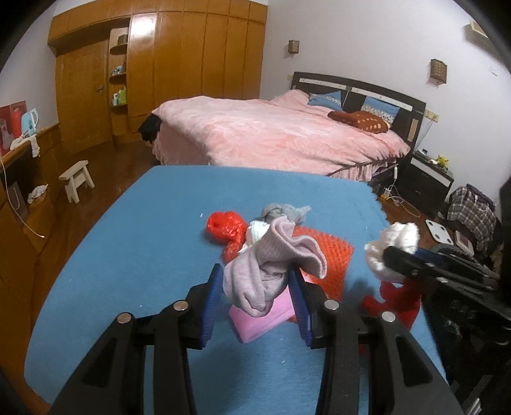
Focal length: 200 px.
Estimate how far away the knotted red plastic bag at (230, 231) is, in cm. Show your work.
Actual span ~ 4.7 cm
Opposite edges: (216, 240), (246, 223)
Span in the image = sqrt((246 - 216)**2 + (240 - 223)**2) = 34 px
Depth = focal length * actual span / span in the image = 200 * 4.7 / 34 = 27.6 cm
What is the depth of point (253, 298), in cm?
11.0
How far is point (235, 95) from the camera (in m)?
2.92
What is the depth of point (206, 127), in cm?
65.5
